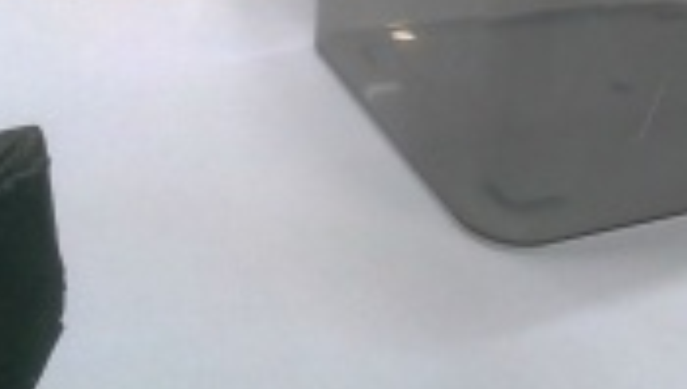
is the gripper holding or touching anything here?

it doesn't seem to be holding anything in view.

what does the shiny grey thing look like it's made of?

smooth plastic, maybe tinted

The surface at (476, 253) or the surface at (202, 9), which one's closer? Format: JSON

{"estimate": "surface at (476, 253)"}

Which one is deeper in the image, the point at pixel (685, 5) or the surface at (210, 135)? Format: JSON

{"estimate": "surface at (210, 135)"}

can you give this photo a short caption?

grey rounded-corner object on a white surface

